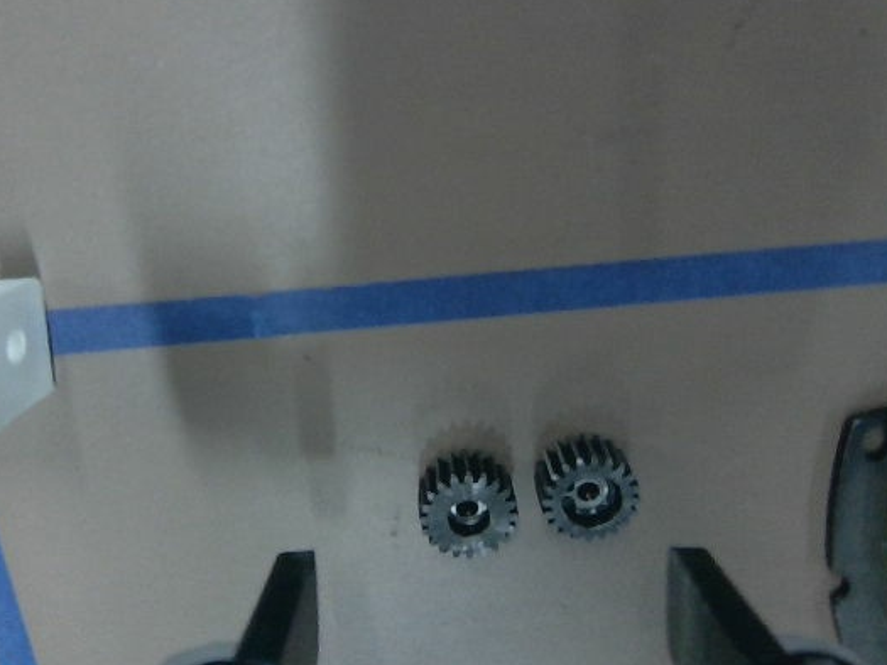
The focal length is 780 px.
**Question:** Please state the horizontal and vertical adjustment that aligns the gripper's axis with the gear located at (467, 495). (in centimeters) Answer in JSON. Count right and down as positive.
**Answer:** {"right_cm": -0.4, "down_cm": -1.5}

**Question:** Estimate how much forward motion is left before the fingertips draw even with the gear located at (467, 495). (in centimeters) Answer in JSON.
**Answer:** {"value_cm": 1.1}

